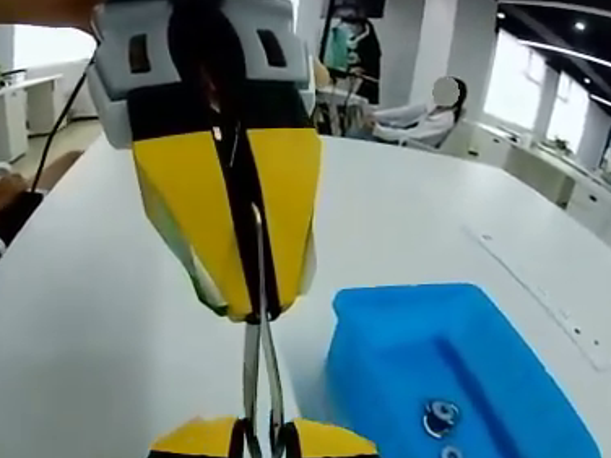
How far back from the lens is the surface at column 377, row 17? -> 159.3 cm
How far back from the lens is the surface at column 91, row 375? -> 16.2 cm
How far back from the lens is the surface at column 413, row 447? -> 11.8 cm
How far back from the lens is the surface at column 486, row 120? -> 426.6 cm
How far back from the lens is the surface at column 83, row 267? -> 24.8 cm
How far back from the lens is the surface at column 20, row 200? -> 57.8 cm
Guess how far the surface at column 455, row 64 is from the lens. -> 362.2 cm
